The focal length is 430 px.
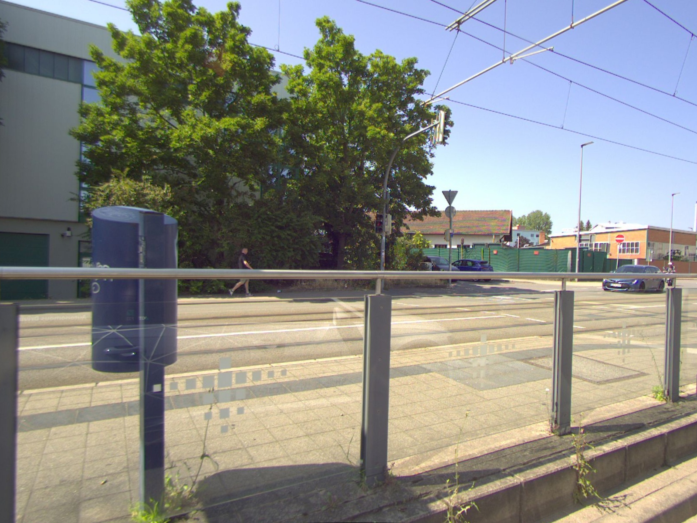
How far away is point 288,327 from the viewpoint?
7217 millimetres

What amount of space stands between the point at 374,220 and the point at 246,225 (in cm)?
547

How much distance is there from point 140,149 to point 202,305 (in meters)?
6.71

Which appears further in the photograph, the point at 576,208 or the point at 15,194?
the point at 576,208

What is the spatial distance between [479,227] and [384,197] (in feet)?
107

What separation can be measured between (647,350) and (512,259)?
2704cm

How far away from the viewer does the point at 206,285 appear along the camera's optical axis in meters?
15.6

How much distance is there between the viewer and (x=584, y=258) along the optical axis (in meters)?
31.0

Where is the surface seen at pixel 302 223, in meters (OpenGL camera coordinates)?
(-1.80, 1.41, -16.82)

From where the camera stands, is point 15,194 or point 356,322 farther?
point 15,194

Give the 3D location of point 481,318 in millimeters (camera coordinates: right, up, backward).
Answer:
(2794, -1144, -8915)

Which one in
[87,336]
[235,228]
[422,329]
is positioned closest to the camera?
[87,336]

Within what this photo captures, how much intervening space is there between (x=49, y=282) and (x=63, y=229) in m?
2.25

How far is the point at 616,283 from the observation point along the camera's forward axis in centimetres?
2216

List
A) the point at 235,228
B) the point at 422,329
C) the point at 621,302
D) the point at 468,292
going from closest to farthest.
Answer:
1. the point at 422,329
2. the point at 621,302
3. the point at 235,228
4. the point at 468,292

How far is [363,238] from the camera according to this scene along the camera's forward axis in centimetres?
2073

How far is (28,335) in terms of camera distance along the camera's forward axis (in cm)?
607

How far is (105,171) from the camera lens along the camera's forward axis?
51.3 ft

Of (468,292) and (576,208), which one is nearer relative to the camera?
(468,292)

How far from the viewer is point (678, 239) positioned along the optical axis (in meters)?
54.6

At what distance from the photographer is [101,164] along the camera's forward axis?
15.3 m

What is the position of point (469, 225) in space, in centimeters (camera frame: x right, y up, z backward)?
(1386, 392, -4887)

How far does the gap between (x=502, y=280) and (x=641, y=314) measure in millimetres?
15995
